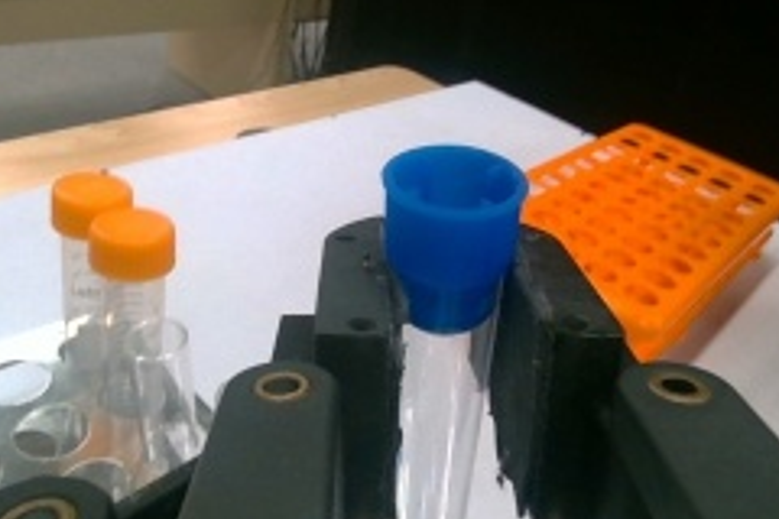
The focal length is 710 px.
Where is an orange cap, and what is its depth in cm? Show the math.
Location: (89, 193)
Endpoints: (53, 205), (131, 205)
Span in pixels = 131 − 53 = 78 px
Actual span ≈ 1.9 cm
Depth = focal length × actual span ÷ span in pixels = 710 × 1.9 ÷ 78 = 17.3 cm
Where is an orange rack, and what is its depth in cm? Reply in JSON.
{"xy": [663, 212], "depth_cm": 41.6}
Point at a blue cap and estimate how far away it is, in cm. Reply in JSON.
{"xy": [452, 244], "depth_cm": 9.1}
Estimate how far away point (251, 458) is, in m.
0.063
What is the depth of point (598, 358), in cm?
8.0
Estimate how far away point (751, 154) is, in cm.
107.3
